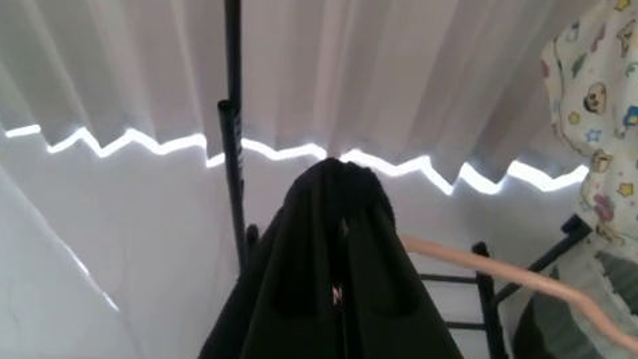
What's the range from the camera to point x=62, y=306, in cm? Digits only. 115.7
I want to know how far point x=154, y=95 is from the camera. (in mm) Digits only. 1349
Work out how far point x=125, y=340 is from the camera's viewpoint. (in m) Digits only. 1.134
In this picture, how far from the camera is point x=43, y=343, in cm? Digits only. 109.6
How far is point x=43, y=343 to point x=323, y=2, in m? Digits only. 1.160
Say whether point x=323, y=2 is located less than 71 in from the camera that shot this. Yep.
